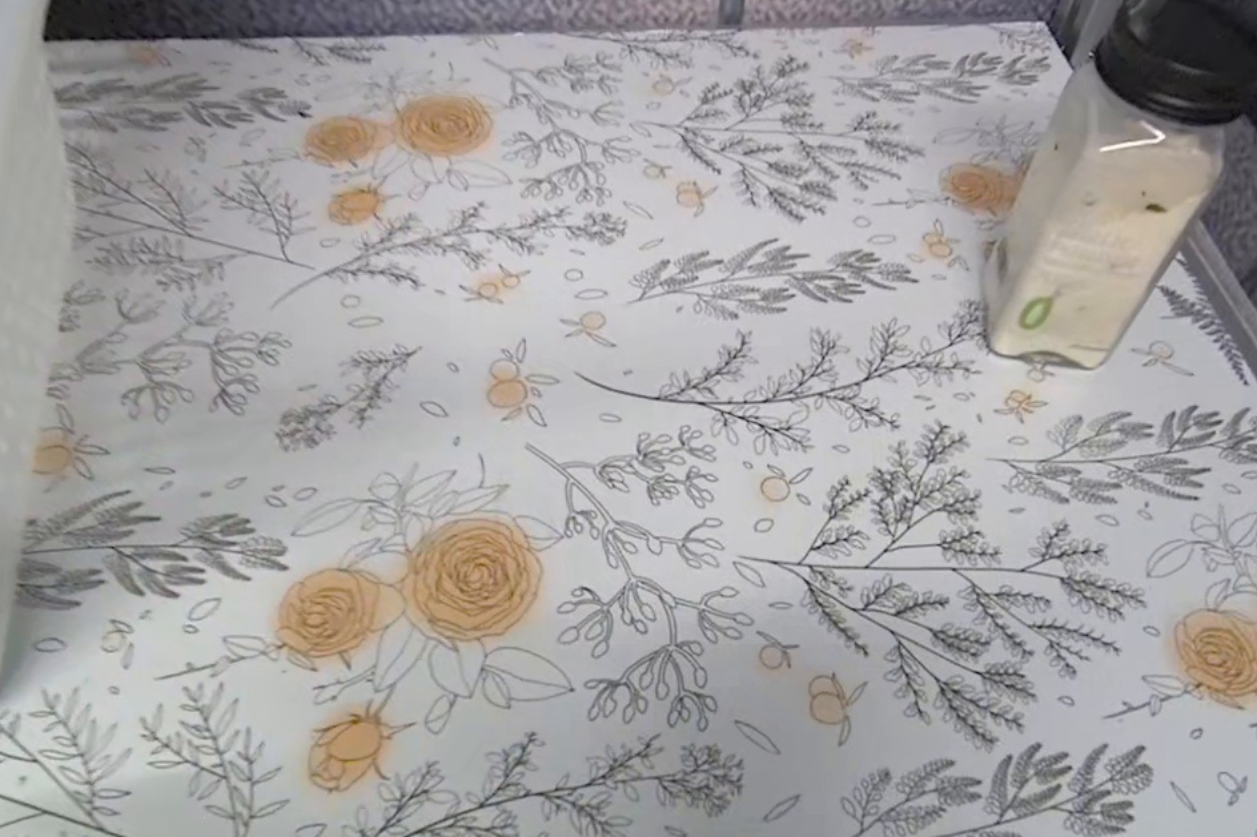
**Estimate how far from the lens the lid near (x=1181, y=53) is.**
9.7 inches.

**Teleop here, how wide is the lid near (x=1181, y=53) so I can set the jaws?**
1.6 inches.

